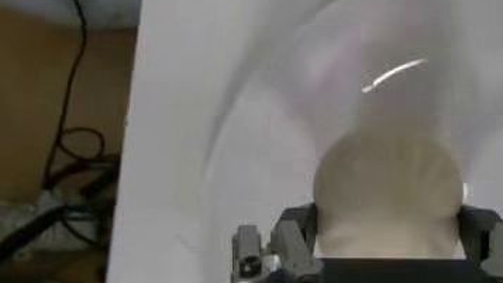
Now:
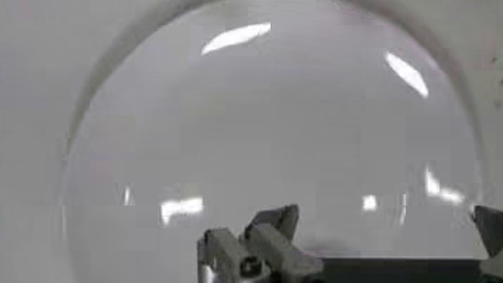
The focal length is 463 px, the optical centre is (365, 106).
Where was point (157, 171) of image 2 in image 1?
[311, 172]
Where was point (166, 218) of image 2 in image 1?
hidden
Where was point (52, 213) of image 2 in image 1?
[185, 202]
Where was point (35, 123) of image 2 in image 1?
[181, 91]
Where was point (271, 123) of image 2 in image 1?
[459, 133]
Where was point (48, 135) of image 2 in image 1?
[193, 108]
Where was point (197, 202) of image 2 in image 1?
hidden
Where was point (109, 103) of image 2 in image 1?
[271, 80]
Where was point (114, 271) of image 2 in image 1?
out of view
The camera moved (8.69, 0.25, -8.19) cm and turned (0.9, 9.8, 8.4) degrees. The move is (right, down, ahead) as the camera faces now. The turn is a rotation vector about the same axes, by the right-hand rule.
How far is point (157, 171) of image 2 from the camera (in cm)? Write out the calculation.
In image 1: (311, 172)
Lens distortion: small
With the camera's turn undone = (311, 172) rotated by (-0.9, -9.8, -8.4) degrees = (240, 195)
Parallax in x = 240 − 157 = 83 px
Pixels from centre = 240 − 365 = -125 px
Depth = (focal length × move right − pixels from centre × move ahead) ÷ parallax = (463 × 8.69 − (-125) × (-8.19)) ÷ 83 = (4023.47 − 1023.75) ÷ 83 = 2999.72 ÷ 83 = 36.1 cm
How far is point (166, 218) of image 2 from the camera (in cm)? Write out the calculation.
In image 1: hidden, so can't triangulate
Estimated depth ≈ 35.7 cm
